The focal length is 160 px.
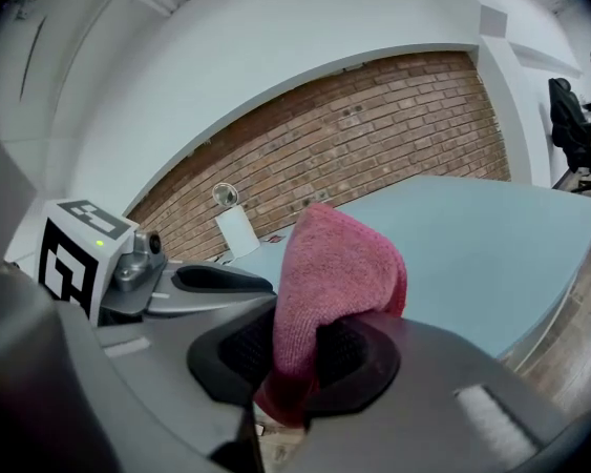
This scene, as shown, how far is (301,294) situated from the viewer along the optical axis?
84 millimetres

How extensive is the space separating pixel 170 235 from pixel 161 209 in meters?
0.22

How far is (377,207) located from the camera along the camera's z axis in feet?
1.72

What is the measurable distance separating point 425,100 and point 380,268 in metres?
1.06

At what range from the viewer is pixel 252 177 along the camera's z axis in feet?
2.67

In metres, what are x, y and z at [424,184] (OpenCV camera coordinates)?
(0.508, -0.193, 0.501)

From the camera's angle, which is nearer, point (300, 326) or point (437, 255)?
point (300, 326)

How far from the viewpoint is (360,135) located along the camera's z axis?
657 millimetres

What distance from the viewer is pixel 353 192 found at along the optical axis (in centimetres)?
76.1

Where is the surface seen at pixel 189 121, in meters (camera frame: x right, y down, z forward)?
(-0.573, -0.598, 0.628)

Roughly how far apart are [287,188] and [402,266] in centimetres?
77.3

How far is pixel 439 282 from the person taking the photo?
16.5 cm

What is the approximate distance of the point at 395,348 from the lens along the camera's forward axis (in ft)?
0.16

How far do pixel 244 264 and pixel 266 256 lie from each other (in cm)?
9.8

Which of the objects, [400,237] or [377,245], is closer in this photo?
[377,245]

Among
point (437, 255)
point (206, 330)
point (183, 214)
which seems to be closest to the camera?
point (206, 330)

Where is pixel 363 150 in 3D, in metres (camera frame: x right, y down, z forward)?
(0.339, -0.418, 0.682)

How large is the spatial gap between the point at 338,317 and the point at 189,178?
3.759ft

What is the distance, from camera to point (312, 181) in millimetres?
775

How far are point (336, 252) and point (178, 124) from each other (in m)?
1.06

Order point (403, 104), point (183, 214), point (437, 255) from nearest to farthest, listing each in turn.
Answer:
1. point (437, 255)
2. point (403, 104)
3. point (183, 214)

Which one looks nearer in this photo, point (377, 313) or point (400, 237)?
point (377, 313)

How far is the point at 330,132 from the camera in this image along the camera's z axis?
67.9 centimetres
